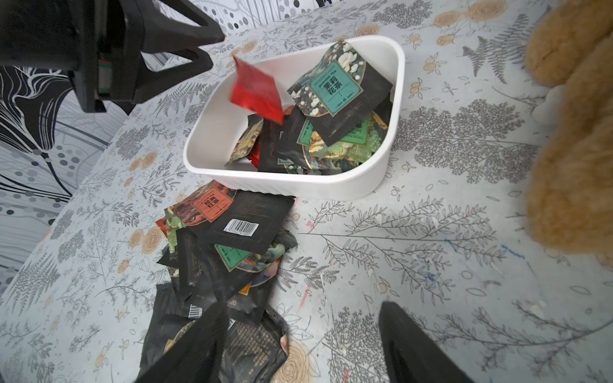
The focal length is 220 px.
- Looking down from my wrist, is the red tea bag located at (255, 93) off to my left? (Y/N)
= Y
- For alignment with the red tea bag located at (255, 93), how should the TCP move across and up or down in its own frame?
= left 54 millimeters, up 73 millimeters
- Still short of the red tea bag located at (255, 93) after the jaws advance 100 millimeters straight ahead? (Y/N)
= Y
